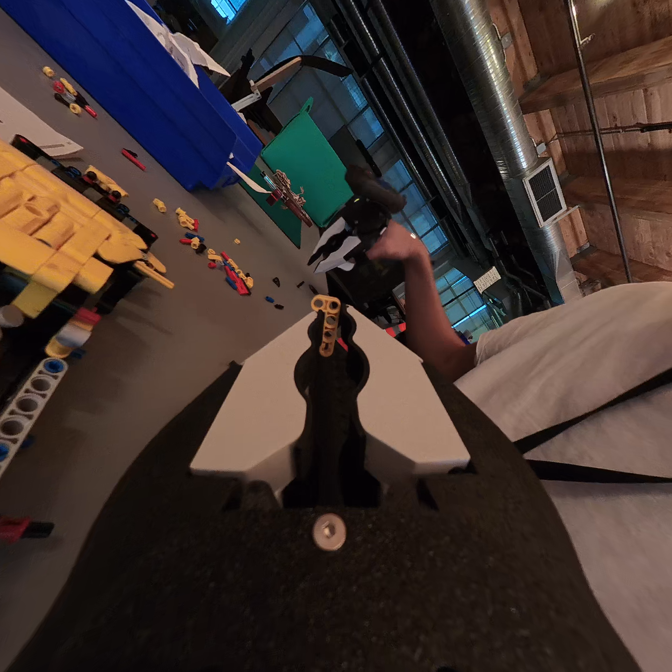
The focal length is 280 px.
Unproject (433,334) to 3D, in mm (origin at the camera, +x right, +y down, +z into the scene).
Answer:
(178, -3, 512)

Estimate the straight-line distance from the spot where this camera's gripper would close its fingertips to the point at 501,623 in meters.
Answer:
0.128

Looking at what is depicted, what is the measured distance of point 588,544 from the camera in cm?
20.2

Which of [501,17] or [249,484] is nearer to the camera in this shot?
[249,484]

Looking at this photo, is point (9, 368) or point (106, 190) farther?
point (106, 190)

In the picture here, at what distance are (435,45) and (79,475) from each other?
5.458m

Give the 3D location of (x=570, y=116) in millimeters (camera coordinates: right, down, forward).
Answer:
(2649, -2479, 3182)

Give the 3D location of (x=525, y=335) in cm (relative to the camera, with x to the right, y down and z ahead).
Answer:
(26.8, -0.1, 39.8)

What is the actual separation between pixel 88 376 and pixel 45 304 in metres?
0.057

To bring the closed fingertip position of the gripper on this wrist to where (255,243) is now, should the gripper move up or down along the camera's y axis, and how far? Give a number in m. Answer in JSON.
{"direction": "up", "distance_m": 0.145}

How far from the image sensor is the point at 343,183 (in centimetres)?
128.0

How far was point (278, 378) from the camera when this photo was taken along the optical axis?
8.9 centimetres

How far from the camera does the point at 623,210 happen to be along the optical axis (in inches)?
116.78

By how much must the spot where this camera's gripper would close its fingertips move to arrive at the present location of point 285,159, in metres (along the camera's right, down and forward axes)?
(-0.219, -0.744, 1.061)

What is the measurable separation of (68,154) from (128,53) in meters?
0.176

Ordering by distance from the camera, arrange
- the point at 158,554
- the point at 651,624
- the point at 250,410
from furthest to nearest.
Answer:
the point at 651,624 > the point at 250,410 > the point at 158,554

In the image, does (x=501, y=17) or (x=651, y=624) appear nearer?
(x=651, y=624)

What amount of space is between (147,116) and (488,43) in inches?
146.83

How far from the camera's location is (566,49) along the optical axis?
2769 millimetres

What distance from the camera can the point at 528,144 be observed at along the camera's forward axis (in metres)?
3.084

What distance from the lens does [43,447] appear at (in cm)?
11.7

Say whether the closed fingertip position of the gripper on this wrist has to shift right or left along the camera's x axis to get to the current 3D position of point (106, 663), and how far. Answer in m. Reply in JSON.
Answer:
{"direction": "left", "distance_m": 0.030}

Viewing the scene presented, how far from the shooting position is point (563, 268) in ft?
12.904

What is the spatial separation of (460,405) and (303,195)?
54.25 inches

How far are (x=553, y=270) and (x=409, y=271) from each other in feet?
15.028

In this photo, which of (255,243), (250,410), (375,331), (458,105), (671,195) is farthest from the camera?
(458,105)

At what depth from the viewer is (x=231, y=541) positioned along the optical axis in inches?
1.90
